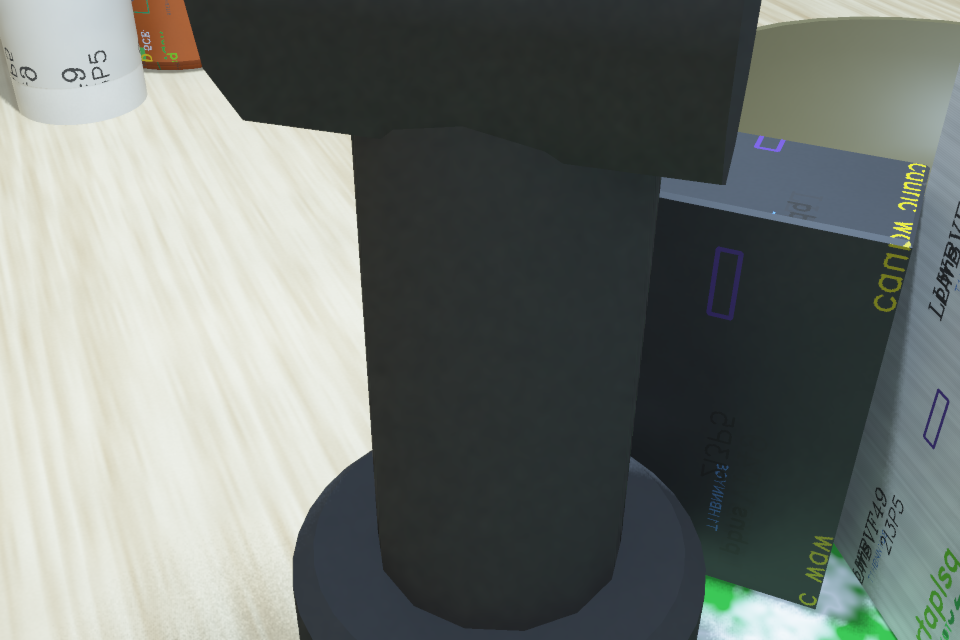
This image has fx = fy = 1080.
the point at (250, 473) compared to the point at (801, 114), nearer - The point at (250, 473).
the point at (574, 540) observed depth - 6.5 inches.
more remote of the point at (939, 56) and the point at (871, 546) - The point at (939, 56).
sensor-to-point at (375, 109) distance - 4.9 inches.
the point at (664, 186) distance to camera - 7.4 inches.
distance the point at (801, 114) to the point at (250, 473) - 9.3 inches.
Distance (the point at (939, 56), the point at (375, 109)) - 12.6 inches.
